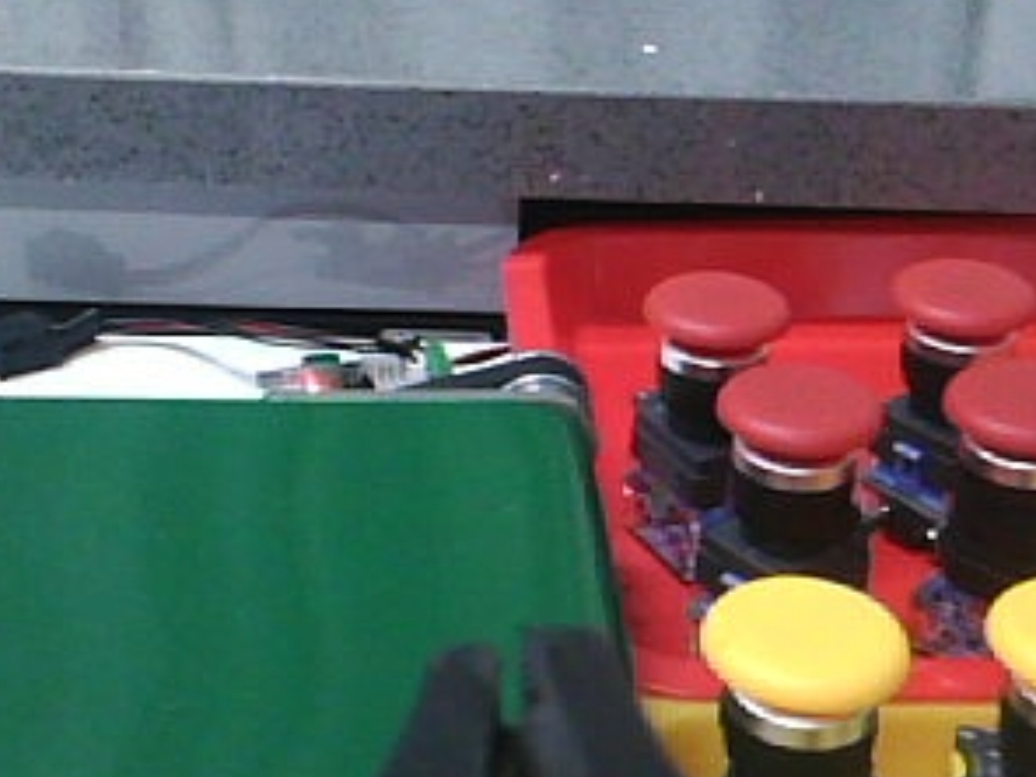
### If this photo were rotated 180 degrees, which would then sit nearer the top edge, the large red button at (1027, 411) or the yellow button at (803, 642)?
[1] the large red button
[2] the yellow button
[2]

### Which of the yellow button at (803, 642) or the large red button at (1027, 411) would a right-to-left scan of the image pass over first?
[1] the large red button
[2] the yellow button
[1]

